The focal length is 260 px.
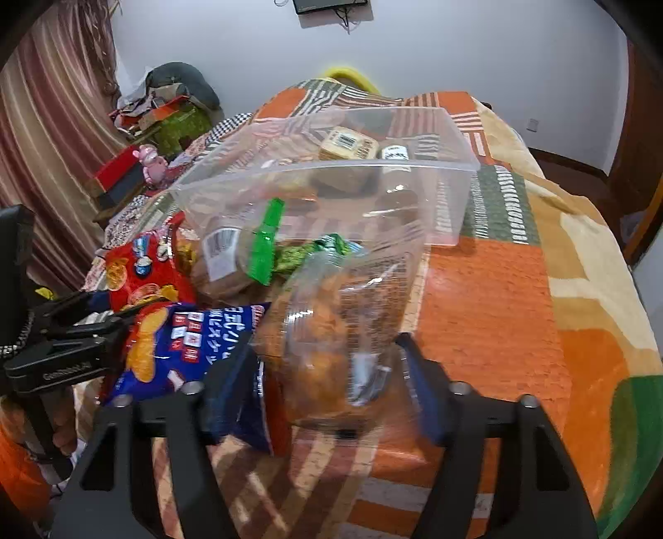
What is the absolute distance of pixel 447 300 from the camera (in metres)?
0.15

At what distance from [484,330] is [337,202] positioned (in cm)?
13.0

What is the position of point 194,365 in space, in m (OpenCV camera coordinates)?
(-0.063, 0.043, 0.108)

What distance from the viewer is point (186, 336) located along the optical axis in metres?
0.12

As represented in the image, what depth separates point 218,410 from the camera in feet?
0.22

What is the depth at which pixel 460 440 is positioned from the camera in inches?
2.00

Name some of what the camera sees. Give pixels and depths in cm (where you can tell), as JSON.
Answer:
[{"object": "clear plastic bin", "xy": [448, 199]}, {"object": "blue cracker bag", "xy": [182, 344], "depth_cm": 11.2}]

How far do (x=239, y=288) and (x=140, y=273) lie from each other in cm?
9.5

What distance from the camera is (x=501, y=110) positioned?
105.6cm

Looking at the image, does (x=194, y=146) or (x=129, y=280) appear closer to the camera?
(x=129, y=280)

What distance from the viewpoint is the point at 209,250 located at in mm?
157

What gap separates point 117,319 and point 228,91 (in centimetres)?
183.8

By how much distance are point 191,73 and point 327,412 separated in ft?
6.36

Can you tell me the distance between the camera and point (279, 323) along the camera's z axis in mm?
98

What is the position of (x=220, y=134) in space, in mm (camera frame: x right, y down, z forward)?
(-454, -620, 941)

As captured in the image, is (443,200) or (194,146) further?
(194,146)

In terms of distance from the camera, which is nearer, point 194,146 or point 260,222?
point 260,222

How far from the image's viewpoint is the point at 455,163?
0.13 m
